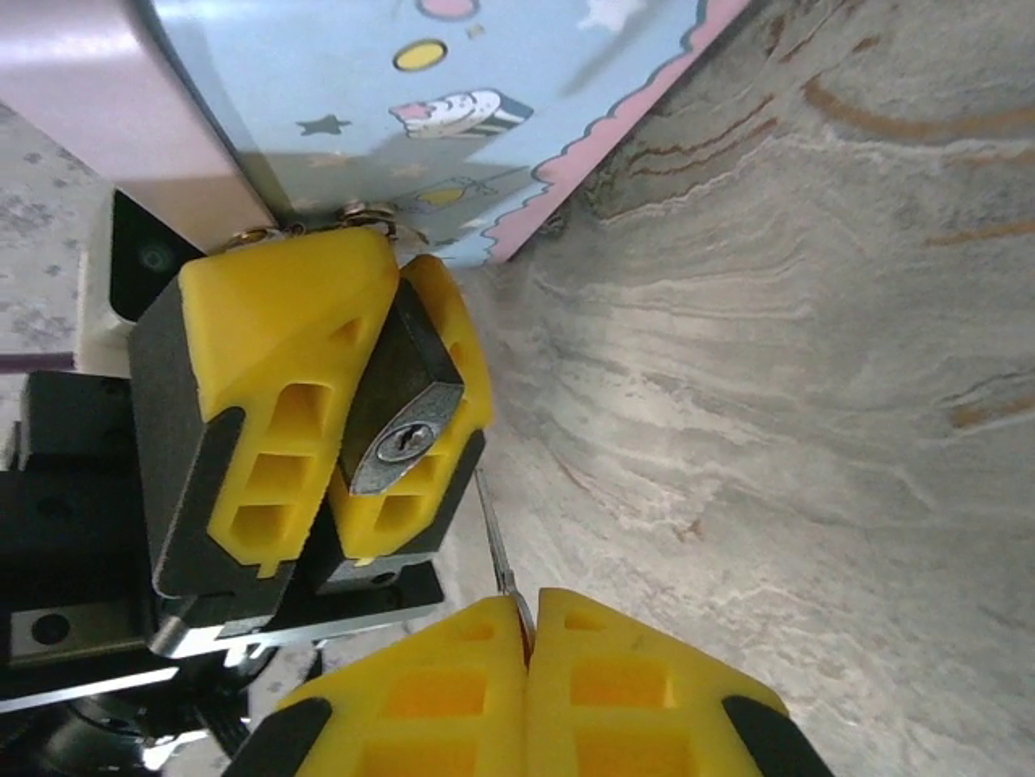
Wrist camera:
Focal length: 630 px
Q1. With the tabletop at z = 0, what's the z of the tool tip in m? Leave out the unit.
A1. 0.05

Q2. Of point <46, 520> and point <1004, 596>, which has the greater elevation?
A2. point <46, 520>

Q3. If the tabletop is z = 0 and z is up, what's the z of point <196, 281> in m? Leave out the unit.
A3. 0.09

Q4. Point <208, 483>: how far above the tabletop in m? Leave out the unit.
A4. 0.09

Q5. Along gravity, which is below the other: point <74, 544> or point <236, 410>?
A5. point <236, 410>

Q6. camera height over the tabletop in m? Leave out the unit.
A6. 0.08

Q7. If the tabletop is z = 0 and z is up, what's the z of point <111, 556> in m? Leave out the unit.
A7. 0.12

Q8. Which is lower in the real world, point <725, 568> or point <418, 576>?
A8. point <725, 568>

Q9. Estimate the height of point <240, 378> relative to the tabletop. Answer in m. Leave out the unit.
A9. 0.08

